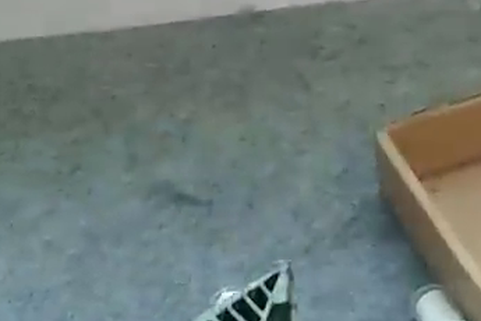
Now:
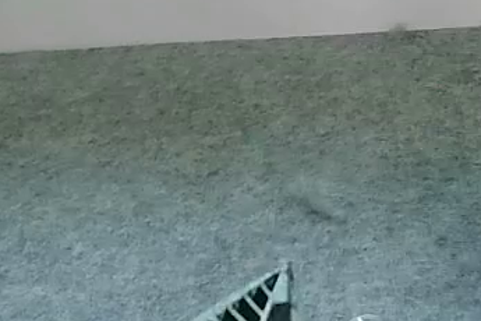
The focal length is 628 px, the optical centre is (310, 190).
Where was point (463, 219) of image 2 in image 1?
[315, 189]
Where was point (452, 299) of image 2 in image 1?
[308, 263]
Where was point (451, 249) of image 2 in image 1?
[305, 218]
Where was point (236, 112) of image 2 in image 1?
[94, 105]
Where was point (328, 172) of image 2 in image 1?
[190, 156]
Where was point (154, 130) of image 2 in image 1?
[10, 130]
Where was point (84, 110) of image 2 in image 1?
out of view
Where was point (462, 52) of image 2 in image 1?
[310, 30]
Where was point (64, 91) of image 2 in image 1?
out of view
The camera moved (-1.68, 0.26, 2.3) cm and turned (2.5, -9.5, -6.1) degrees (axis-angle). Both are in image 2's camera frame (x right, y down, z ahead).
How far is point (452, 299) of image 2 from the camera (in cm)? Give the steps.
Same point in image 1: (308, 263)
Lens distortion: small
Without the rotation = (308, 263) rotated by (-2.5, 9.5, 6.1) degrees = (404, 297)
Shift in x = 404 - 452 = -48 px
Pixels from centre = 404 - 310 = 94 px
Depth = (focal length * move right - pixels from centre * move ahead) / shift = (628 * (-1.68) - 94 * 2.3) / (-48) = (-1055.04 - 216.2) / (-48) = -1271.24 / (-48) = 26.5 cm
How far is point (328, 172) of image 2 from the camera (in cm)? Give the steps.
Same point in image 1: (190, 156)
Lens distortion: small
Without the rotation = (190, 156) rotated by (-2.5, 9.5, 6.1) degrees = (298, 177)
Shift in x = 298 - 328 = -30 px
Pixels from centre = 298 - 310 = -12 px
Depth = (focal length * move right - pixels from centre * move ahead) / shift = (628 * (-1.68) - (-12) * 2.3) / (-30) = (-1055.04 - (-27.6)) / (-30) = -1027.44 / (-30) = 34.2 cm
